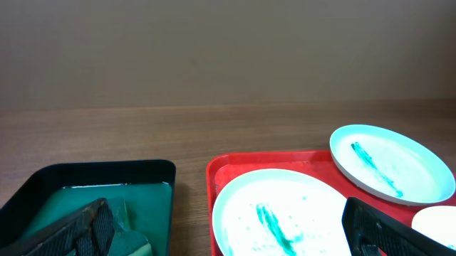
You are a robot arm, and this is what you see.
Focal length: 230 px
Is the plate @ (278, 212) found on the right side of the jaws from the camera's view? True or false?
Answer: True
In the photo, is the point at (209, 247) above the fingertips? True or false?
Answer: False.
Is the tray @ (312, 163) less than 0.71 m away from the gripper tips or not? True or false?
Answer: True
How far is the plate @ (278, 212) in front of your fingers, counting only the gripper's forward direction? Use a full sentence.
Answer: The forward offset of the plate @ (278, 212) from the gripper's fingertips along the approach axis is 158 mm.
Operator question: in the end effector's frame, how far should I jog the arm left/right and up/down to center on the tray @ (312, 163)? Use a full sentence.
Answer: To line the gripper up with the tray @ (312, 163) in its own frame, it should move 150 mm right and 165 mm down.
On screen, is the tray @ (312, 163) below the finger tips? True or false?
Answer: False.
